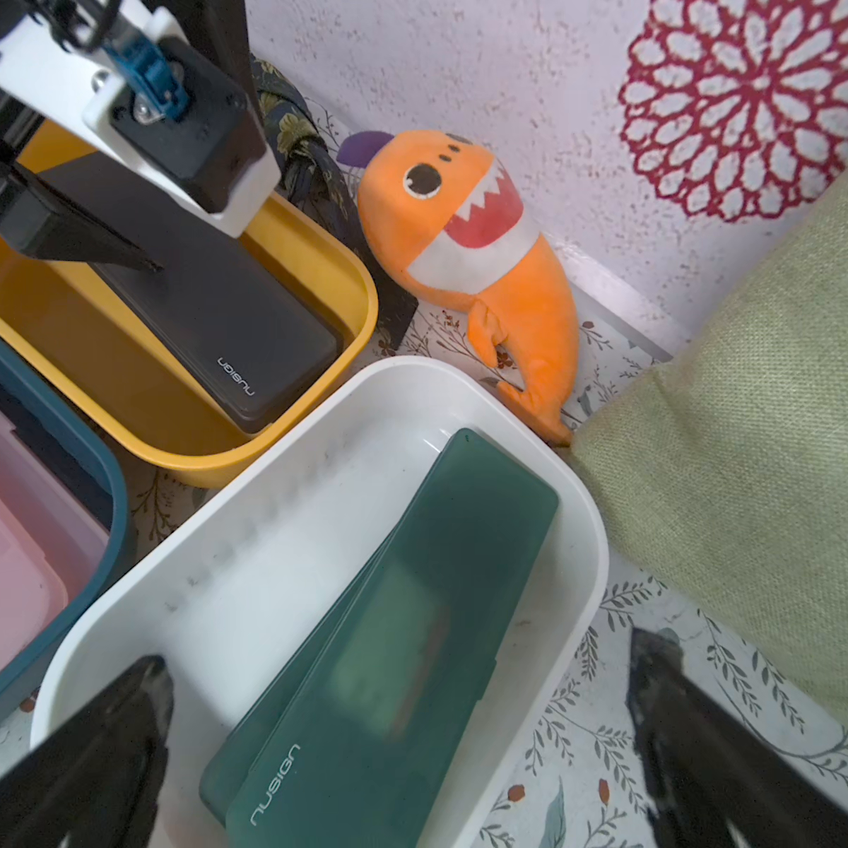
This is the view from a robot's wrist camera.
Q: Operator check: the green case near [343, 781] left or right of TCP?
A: left
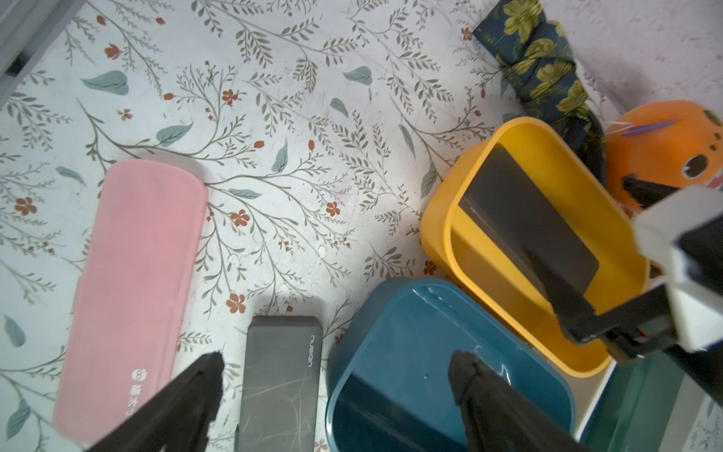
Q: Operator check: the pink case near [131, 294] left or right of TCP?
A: left
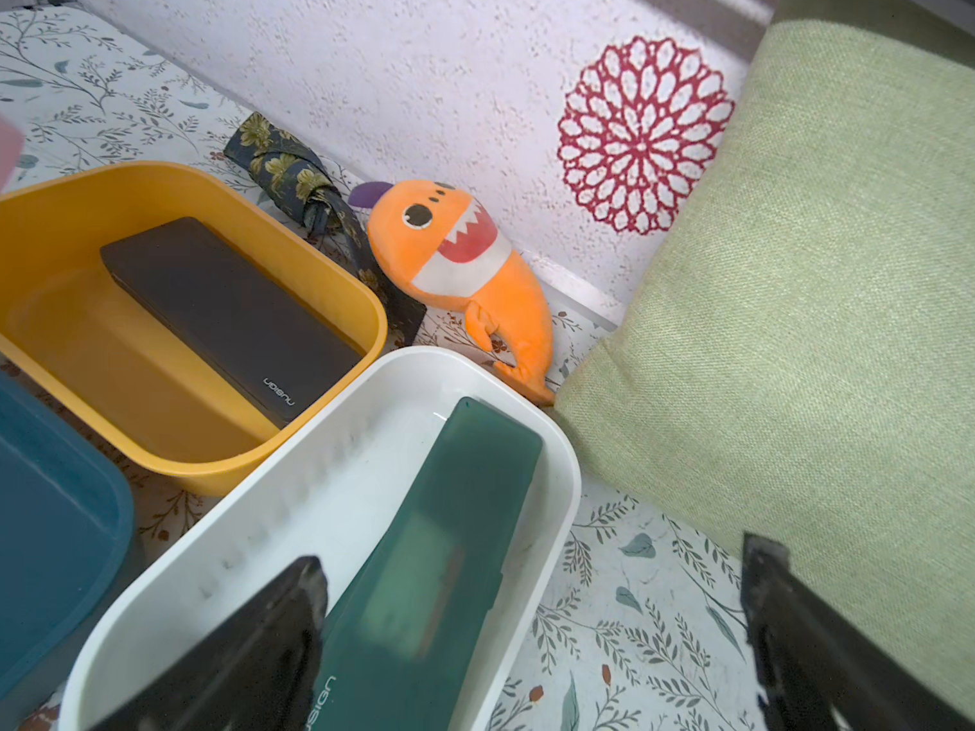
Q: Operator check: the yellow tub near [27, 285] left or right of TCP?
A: left
